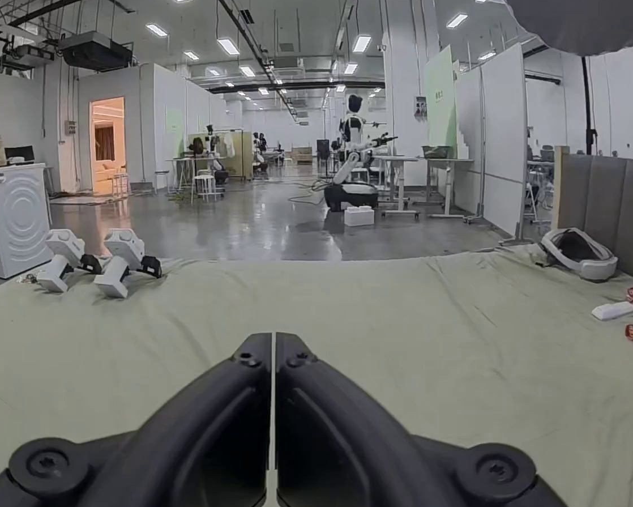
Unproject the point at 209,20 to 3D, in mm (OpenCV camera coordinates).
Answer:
(-2314, -5210, 5623)

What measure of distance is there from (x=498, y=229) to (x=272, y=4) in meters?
6.561

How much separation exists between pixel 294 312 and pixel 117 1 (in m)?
7.708

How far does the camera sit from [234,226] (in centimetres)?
378.1

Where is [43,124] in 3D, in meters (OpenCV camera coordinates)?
(-6.044, -2.644, 4.967)

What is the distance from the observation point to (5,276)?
1619mm

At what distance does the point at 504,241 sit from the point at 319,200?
2.906 metres

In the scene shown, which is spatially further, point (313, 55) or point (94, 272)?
point (313, 55)

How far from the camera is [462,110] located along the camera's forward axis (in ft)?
12.060

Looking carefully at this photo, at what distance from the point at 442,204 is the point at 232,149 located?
454.9 cm

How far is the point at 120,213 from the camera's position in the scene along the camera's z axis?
449.5 centimetres

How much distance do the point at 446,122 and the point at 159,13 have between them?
6.473 metres

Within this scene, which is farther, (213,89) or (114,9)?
(213,89)

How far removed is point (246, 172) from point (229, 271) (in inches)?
240.67

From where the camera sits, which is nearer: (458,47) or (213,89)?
(458,47)

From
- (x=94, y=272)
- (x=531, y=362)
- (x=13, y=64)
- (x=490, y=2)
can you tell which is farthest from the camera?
(x=490, y=2)

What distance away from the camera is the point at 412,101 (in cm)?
547.4

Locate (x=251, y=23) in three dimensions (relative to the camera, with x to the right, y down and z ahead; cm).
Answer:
(-143.9, -545.4, 620.4)

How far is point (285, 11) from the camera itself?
589.9 centimetres

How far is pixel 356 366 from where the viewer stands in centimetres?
54.7

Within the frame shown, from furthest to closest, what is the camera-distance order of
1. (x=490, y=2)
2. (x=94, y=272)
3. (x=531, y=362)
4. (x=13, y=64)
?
1. (x=490, y=2)
2. (x=13, y=64)
3. (x=94, y=272)
4. (x=531, y=362)

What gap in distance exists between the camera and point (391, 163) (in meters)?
4.319

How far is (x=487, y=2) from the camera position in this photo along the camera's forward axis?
5174mm
